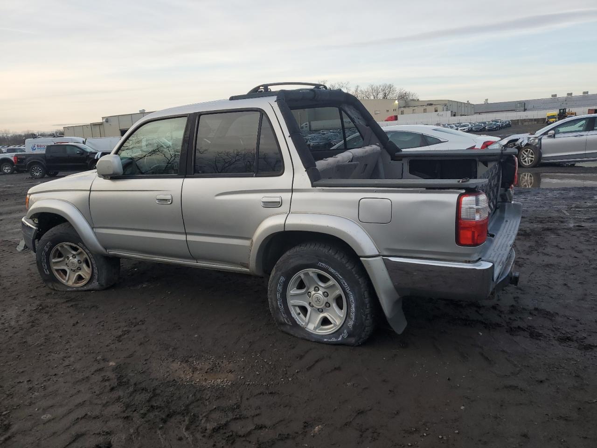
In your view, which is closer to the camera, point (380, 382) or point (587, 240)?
point (380, 382)

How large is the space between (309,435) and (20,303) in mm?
3753

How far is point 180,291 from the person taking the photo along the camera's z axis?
199 inches

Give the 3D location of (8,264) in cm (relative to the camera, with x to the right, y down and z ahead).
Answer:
(-401, 56, 651)

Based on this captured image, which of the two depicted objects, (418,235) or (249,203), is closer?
(418,235)

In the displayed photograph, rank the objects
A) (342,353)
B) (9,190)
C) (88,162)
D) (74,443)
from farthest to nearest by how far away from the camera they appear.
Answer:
(88,162) → (9,190) → (342,353) → (74,443)

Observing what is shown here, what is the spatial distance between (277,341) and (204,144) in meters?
1.78

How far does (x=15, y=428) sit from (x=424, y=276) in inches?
106

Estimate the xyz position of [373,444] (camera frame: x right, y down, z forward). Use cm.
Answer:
(41, 119, 255)

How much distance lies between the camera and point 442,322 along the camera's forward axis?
157 inches

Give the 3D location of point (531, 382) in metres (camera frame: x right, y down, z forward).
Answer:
(1.49, 1.02, 3.02)

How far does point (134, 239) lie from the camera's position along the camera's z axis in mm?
4496

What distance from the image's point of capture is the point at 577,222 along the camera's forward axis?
7.18 m

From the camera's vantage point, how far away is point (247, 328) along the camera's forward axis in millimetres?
4074

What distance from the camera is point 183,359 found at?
3.60 m

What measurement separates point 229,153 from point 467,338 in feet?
7.94

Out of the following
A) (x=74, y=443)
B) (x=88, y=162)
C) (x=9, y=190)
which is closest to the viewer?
(x=74, y=443)

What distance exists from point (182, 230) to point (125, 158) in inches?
41.3

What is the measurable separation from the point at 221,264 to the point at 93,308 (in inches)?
61.5

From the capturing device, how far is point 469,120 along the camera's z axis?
7506 centimetres

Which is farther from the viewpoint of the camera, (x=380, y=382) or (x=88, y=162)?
(x=88, y=162)

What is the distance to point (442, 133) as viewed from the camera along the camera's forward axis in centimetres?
1025

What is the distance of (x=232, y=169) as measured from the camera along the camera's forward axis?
12.8 feet
